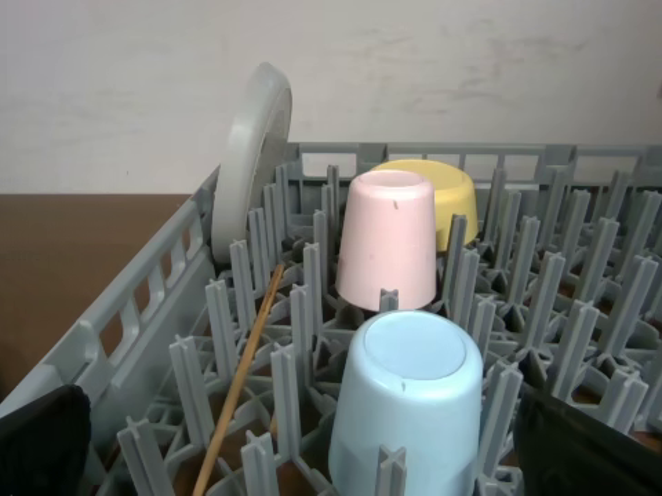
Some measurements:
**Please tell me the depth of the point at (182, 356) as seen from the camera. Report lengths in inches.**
8.9

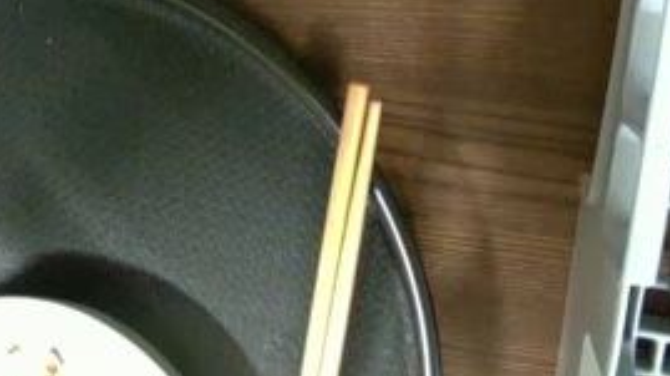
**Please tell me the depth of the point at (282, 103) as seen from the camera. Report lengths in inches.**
13.3

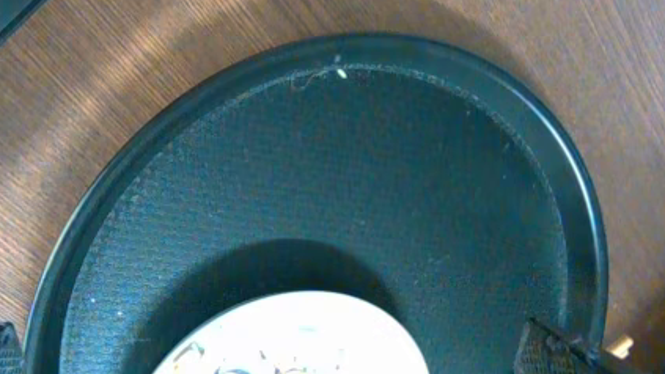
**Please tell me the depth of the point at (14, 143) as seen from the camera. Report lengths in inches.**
8.6

